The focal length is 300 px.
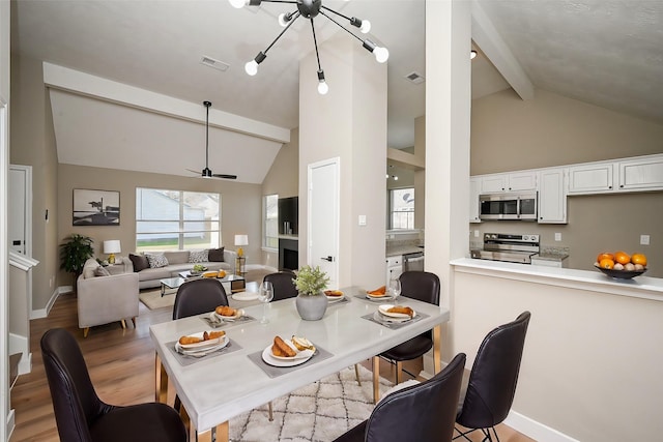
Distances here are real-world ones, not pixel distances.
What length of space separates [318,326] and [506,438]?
1.41 meters

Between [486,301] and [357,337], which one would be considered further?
[486,301]

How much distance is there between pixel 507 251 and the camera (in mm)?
4828

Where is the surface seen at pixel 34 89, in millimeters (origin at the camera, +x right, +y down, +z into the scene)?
(-3994, -1770, 3984)

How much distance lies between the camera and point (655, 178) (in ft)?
11.4

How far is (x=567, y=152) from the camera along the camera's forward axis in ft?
14.2

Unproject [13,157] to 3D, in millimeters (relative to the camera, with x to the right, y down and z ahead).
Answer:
(-4130, -822, 3852)

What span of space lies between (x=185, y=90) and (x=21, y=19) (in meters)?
1.99

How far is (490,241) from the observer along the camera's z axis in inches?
200

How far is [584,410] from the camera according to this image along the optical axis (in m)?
1.69

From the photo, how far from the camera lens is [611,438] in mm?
1603

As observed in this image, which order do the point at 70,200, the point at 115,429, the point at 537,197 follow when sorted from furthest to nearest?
the point at 70,200 → the point at 537,197 → the point at 115,429

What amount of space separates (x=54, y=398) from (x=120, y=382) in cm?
195

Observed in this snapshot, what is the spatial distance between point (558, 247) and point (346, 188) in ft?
11.3

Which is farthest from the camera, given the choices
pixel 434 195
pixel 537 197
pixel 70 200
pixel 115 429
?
pixel 70 200

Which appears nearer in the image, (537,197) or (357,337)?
(357,337)

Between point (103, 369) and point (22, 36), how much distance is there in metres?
3.98

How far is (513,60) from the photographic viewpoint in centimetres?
371

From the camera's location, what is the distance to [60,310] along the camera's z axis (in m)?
4.53

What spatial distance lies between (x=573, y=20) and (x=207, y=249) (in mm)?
7093

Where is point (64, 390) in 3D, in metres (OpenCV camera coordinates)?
(-0.84, 0.53, 0.93)

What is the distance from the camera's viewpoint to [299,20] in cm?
330
